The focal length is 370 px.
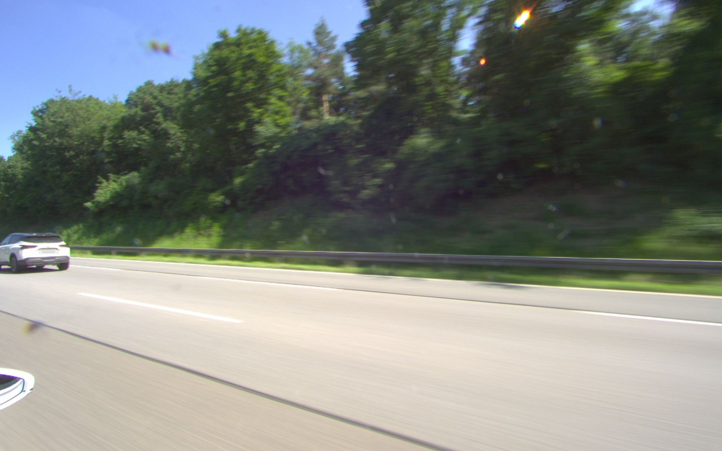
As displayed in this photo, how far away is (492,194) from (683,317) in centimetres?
1330

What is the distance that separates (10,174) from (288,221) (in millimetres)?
59681

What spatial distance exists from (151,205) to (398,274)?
35.3 meters

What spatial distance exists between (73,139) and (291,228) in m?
37.4

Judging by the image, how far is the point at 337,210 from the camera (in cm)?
2406

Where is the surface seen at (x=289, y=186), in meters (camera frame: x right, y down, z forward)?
(-5.84, -3.03, 30.12)

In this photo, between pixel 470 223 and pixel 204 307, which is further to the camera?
pixel 470 223

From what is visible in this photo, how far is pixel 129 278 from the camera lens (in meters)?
12.8

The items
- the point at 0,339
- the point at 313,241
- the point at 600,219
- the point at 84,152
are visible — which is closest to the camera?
the point at 0,339

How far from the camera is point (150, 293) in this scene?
31.2 ft

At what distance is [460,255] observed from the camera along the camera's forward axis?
1565 cm

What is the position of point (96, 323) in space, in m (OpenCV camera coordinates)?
(-4.50, 1.60, 6.27)

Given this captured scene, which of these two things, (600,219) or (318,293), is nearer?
(318,293)

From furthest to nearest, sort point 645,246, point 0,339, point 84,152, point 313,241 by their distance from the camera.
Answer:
point 84,152, point 313,241, point 645,246, point 0,339

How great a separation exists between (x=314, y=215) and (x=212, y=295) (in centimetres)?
1511

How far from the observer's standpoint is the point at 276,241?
22.5 metres

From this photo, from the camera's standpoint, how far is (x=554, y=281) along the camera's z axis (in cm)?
1077

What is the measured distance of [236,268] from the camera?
54.8 ft

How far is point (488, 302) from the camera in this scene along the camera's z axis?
819 cm

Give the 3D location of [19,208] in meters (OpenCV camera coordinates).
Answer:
(-48.37, -2.34, 52.51)

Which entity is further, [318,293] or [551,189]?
[551,189]

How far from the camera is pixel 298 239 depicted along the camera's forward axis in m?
21.6

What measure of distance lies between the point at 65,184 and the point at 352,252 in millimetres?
43057
